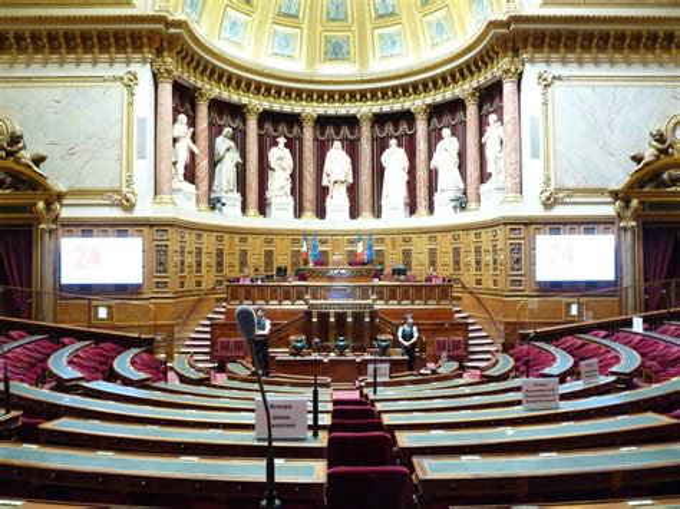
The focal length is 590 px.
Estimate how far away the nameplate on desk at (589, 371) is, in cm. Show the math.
Edge pixels: (589, 359), (588, 384)
Actual size ≈ 33.6 cm
Size in pixels = √((589 - 588)² + (384 - 359)²) = 25 px
Depth = focal length × actual size / size in pixels = 590 × 33.6 / 25 = 793.0 cm
